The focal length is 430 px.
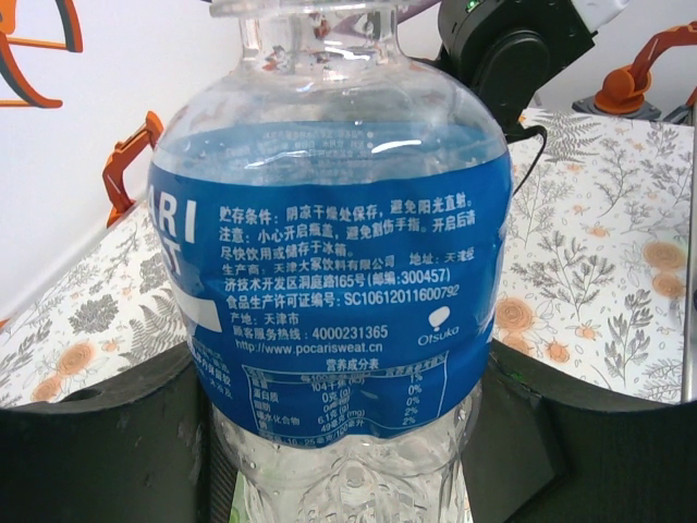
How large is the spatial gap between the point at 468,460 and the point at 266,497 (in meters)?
0.052

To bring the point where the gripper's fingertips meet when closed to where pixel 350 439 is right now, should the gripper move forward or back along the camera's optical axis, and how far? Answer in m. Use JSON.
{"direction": "back", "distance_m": 0.076}

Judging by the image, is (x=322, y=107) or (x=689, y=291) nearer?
(x=322, y=107)

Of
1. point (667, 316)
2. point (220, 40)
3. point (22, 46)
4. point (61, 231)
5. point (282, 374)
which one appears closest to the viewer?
point (282, 374)

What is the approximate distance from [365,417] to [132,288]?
21.61 inches

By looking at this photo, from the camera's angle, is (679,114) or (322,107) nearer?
(322,107)

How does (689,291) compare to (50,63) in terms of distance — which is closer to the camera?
(689,291)

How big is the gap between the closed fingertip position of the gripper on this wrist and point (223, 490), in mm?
65

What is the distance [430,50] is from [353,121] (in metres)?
0.786

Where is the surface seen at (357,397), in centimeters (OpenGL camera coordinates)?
(0.2, -2.0, -6.5)

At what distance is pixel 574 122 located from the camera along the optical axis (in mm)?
621

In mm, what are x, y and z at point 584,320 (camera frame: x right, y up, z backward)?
(237, -58, -419)

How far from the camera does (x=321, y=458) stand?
0.079 metres

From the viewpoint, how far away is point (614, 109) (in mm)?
669

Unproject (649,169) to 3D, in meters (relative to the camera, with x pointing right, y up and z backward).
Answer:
(0.388, 0.118, -0.537)

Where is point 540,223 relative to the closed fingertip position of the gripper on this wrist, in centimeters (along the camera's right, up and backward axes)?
(23.3, 6.5, -35.8)

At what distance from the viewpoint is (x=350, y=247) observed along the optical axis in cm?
5.3

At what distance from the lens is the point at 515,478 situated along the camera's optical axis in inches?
3.04

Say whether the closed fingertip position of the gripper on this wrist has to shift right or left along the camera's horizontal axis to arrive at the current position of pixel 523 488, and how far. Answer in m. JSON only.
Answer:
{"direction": "right", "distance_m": 0.030}

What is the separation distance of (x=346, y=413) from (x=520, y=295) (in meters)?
0.424

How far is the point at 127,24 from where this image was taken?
2.004 feet

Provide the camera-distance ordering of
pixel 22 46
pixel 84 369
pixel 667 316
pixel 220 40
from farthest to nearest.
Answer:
1. pixel 220 40
2. pixel 22 46
3. pixel 84 369
4. pixel 667 316

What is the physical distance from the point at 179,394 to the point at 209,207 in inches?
1.89

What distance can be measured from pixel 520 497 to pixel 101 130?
70.5 cm

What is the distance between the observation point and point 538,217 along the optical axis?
0.514 meters

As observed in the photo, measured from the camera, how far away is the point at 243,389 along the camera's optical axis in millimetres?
67

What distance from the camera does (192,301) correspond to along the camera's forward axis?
0.203ft
